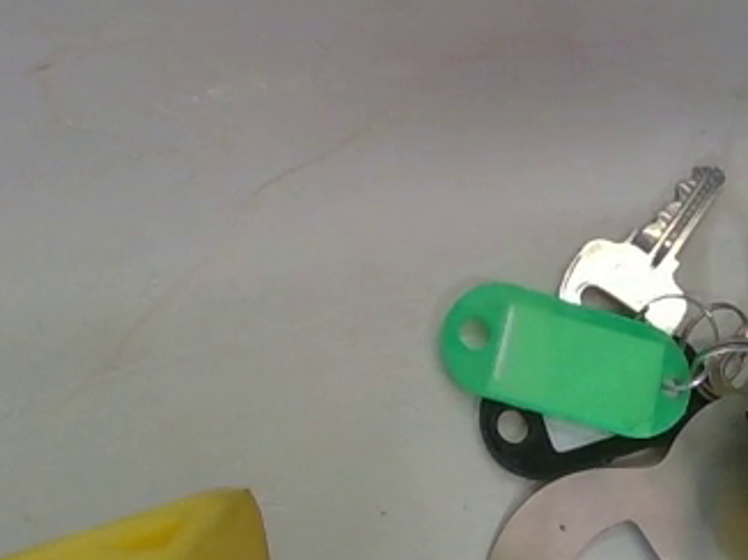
> Pulling the green key at 517,347 toward the side edge of the photo it's closest to: left or right?
right
> On a centred gripper, which side is a bumper pad against the green key at 517,347 least needed, left or right?
left
